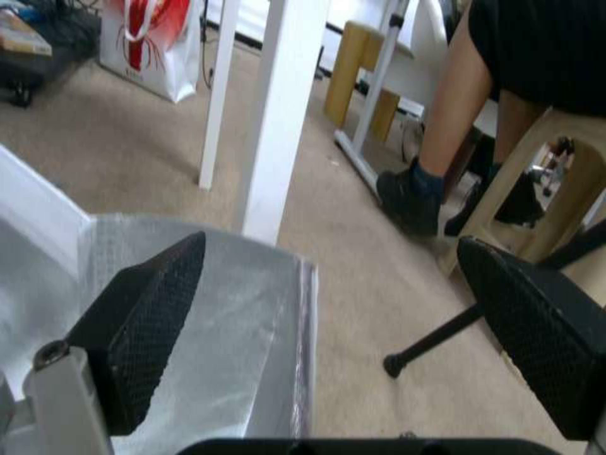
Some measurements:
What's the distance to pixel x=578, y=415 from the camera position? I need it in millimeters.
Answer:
73 mm
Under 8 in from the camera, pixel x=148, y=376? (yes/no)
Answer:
yes
